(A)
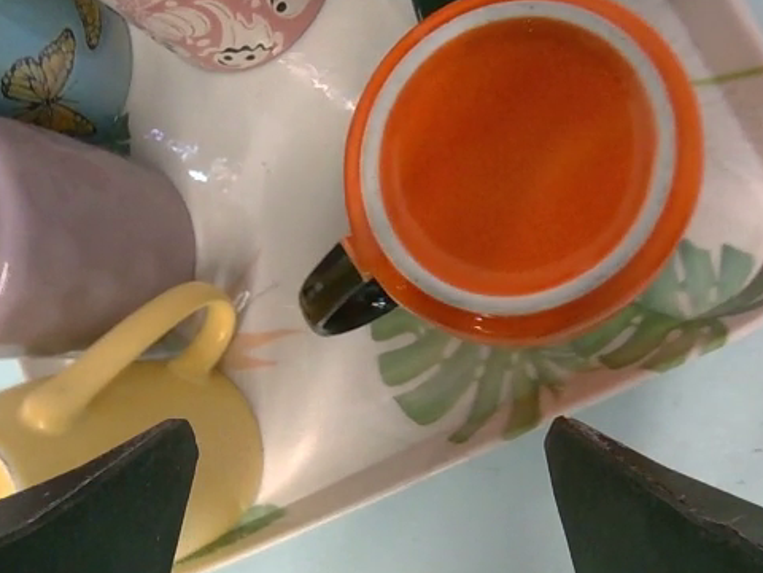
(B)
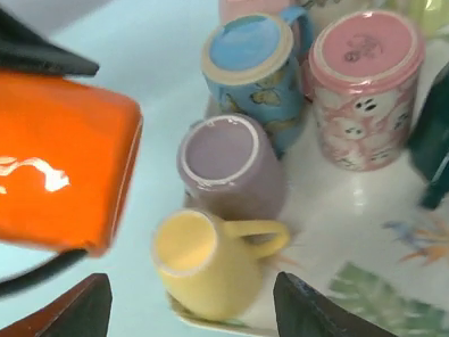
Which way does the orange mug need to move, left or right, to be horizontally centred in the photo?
right
